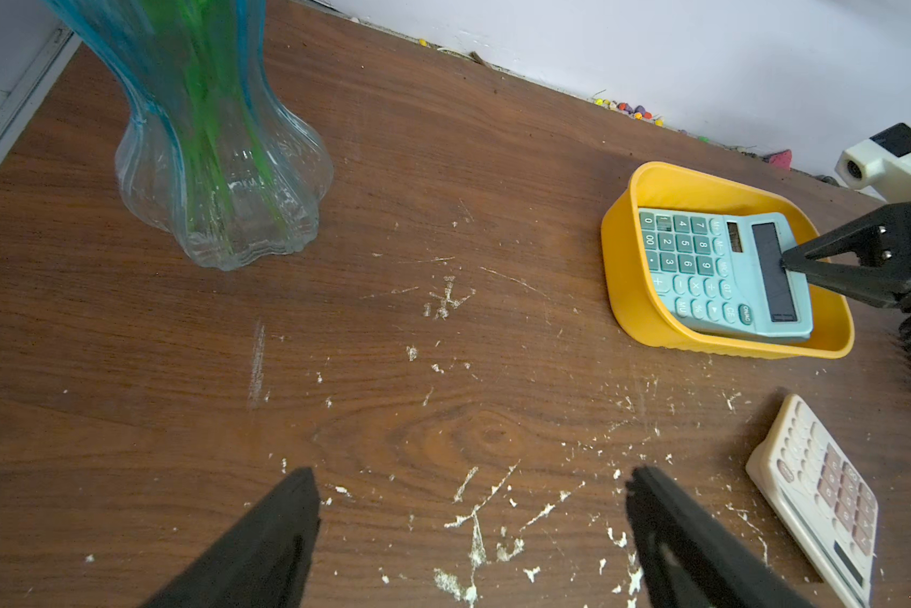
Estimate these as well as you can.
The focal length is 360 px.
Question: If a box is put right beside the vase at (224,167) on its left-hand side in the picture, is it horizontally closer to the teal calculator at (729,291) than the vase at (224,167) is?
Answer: no

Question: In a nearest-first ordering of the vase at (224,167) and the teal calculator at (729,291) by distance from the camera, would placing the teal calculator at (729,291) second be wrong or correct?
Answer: correct

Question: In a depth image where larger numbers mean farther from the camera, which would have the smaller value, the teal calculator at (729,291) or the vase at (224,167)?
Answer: the vase

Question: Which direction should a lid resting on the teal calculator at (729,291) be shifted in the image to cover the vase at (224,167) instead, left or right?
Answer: left

